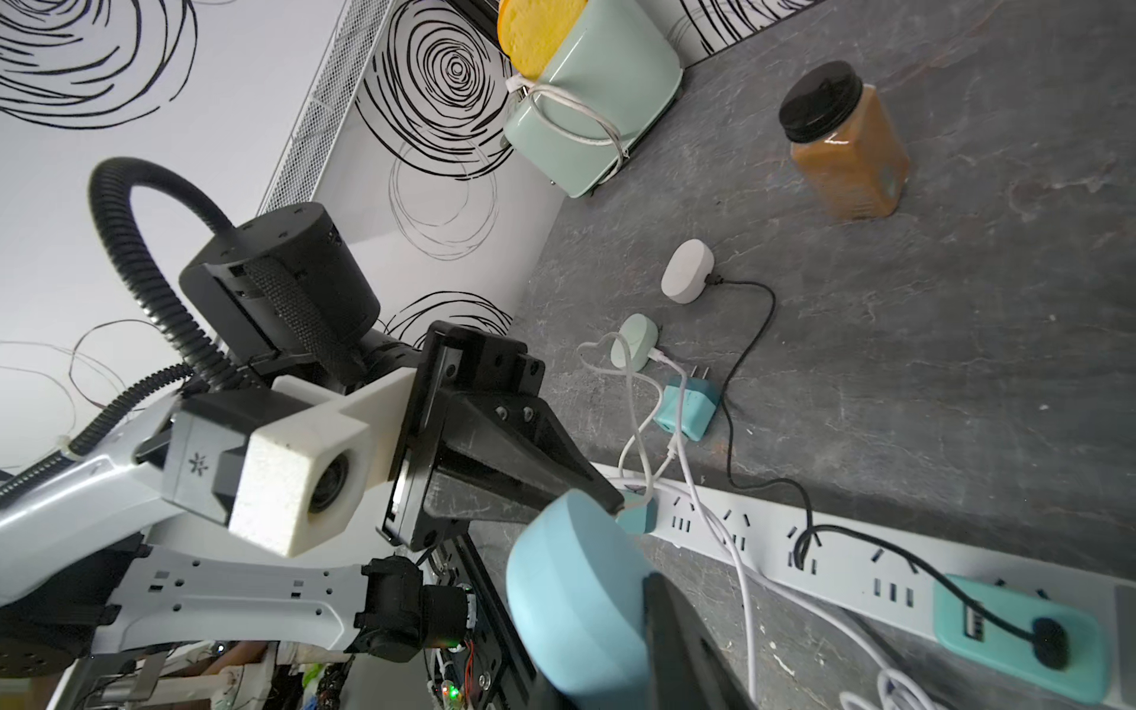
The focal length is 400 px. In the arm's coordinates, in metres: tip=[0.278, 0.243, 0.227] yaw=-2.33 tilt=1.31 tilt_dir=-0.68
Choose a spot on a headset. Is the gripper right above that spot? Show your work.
Headset: pixel (577, 602)
Where the gripper would land: (569, 579)
Offset right in the image ≈ 0.007 m
Offset up in the image ≈ -0.011 m
Image right, in the arm's axes = (cos(yaw), sin(yaw)) = (cos(-2.33), sin(-2.33)) = (-0.688, -0.725)
Image up, in the arm's axes = (-sin(yaw), cos(yaw)) = (0.725, -0.688)
Move = offset right · image right + offset up · image up = 0.007 · (-0.688, -0.725) + (-0.011) · (0.725, -0.688) = (-0.013, 0.002) m
New position = tip + move = (0.278, 0.243) + (-0.013, 0.002) = (0.265, 0.245) m
Distance to move = √((-0.013)² + 0.002²) = 0.013 m
Lined up (within 0.02 m)? 0.013 < 0.02, so yes
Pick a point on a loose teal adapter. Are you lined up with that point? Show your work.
Loose teal adapter: pixel (699, 415)
Where the gripper would land: (569, 579)
Offset right in the image ≈ 0.063 m
Offset up in the image ≈ 0.182 m
Image right, in the arm's axes = (cos(yaw), sin(yaw)) = (cos(-2.33), sin(-2.33)) = (-0.688, -0.725)
Image up, in the arm's axes = (-sin(yaw), cos(yaw)) = (0.725, -0.688)
Move = offset right · image right + offset up · image up = 0.063 · (-0.688, -0.725) + 0.182 · (0.725, -0.688) = (0.089, -0.171) m
New position = tip + move = (0.278, 0.243) + (0.089, -0.171) = (0.367, 0.072) m
Distance to move = √(0.089² + (-0.171)²) = 0.193 m
Lined up (within 0.02 m)? 0.193 ≥ 0.02, so no
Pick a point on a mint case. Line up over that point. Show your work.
Mint case: pixel (636, 338)
Where the gripper would land: (569, 579)
Offset right in the image ≈ 0.022 m
Offset up in the image ≈ 0.290 m
Image right, in the arm's axes = (cos(yaw), sin(yaw)) = (cos(-2.33), sin(-2.33)) = (-0.688, -0.725)
Image up, in the arm's axes = (-sin(yaw), cos(yaw)) = (0.725, -0.688)
Move = offset right · image right + offset up · image up = 0.022 · (-0.688, -0.725) + 0.290 · (0.725, -0.688) = (0.195, -0.215) m
New position = tip + move = (0.278, 0.243) + (0.195, -0.215) = (0.473, 0.028) m
Distance to move = √(0.195² + (-0.215)²) = 0.290 m
Lined up to begin with (within 0.02 m)? 0.290 ≥ 0.02, so no
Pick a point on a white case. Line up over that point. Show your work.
White case: pixel (688, 280)
Where the gripper would land: (569, 579)
Offset right in the image ≈ 0.087 m
Offset up in the image ≈ 0.329 m
Image right, in the arm's axes = (cos(yaw), sin(yaw)) = (cos(-2.33), sin(-2.33)) = (-0.688, -0.725)
Image up, in the arm's axes = (-sin(yaw), cos(yaw)) = (0.725, -0.688)
Move = offset right · image right + offset up · image up = 0.087 · (-0.688, -0.725) + 0.329 · (0.725, -0.688) = (0.179, -0.289) m
New position = tip + move = (0.278, 0.243) + (0.179, -0.289) = (0.457, -0.046) m
Distance to move = √(0.179² + (-0.289)²) = 0.340 m
Lined up to begin with (within 0.02 m)? 0.340 ≥ 0.02, so no
